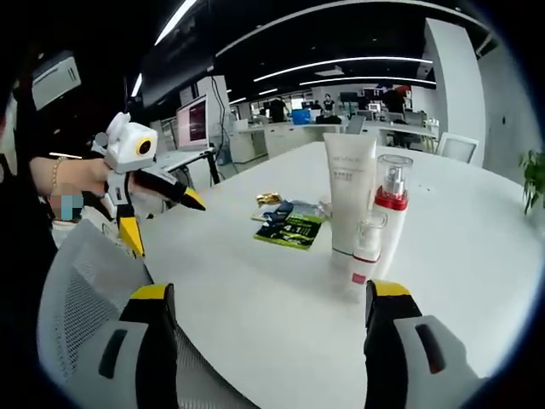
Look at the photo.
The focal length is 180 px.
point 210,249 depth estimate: 33.9 centimetres
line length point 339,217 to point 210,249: 25.1 centimetres
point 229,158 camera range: 405.7 centimetres
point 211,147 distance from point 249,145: 326.1 centimetres
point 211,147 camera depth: 71.7 centimetres
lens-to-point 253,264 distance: 28.8 centimetres
